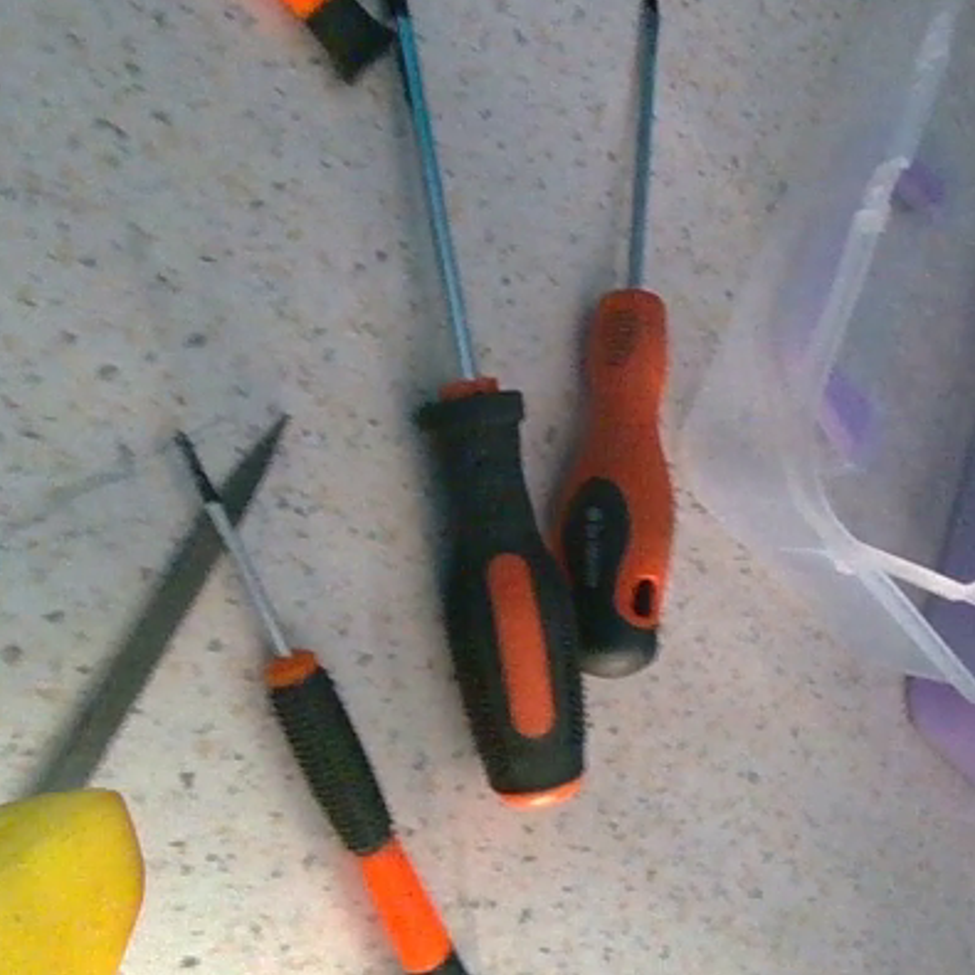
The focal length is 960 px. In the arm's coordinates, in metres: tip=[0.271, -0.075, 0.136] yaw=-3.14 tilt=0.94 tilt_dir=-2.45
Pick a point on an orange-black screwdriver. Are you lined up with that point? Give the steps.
Orange-black screwdriver: pixel (307, 699)
Spot straight below the gripper: (141, 706)
Error right in the picture ≈ 0.029 m
Error up in the picture ≈ 0.000 m
Picture right, in the arm's axes = (cos(yaw), sin(yaw)) = (cos(-3.14), sin(-3.14)) = (-1.000, -0.002)
Picture up, in the arm's axes = (-sin(yaw), cos(yaw)) = (0.002, -1.000)
Move = error right · picture right + error up · picture up = 0.029 · (-1.000, -0.002) + 0.000 · (0.002, -1.000) = (-0.029, 0.000) m
Target = tip + move = (0.271, -0.075) + (-0.029, 0.000) = (0.242, -0.075) m
Distance to move = √((-0.029)² + 0.000²) = 0.029 m
Lined up (within 0.02 m)? 0.029 ≥ 0.02, so no
